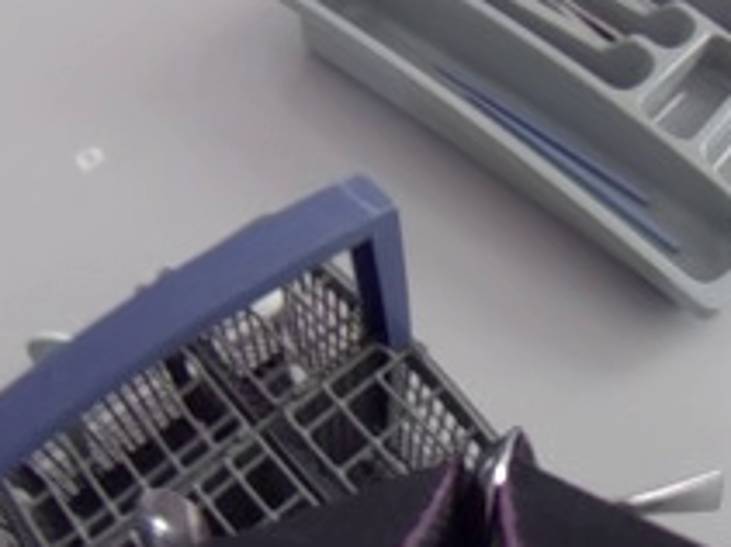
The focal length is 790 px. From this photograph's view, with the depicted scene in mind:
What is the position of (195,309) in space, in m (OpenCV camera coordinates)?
(-0.042, 0.009, 0.191)

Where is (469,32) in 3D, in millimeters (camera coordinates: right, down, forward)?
(68, -165, 517)

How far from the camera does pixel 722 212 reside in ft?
1.475

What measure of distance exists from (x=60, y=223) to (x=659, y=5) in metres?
0.484

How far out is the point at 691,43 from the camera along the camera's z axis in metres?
0.501

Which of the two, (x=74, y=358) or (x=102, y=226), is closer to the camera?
(x=74, y=358)

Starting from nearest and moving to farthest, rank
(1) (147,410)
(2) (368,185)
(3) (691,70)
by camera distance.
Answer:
1. (2) (368,185)
2. (1) (147,410)
3. (3) (691,70)

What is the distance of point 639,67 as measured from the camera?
1.646 ft

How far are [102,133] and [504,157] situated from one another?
10.67 inches

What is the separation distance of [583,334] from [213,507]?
0.821 feet

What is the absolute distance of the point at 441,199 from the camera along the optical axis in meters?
0.482

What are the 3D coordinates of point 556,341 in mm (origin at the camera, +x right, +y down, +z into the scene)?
(106, 38, 428)

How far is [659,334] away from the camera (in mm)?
430

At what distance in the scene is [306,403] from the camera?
28.1 centimetres

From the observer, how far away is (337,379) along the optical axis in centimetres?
28.6

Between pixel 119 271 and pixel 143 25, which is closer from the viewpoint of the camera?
pixel 119 271

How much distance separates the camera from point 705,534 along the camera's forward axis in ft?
1.198

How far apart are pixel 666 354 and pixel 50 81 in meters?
0.465

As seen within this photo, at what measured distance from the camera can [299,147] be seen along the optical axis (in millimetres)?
505

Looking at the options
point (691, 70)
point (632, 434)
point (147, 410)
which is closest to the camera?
point (147, 410)

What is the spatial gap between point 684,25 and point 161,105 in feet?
1.247

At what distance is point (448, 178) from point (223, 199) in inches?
5.57
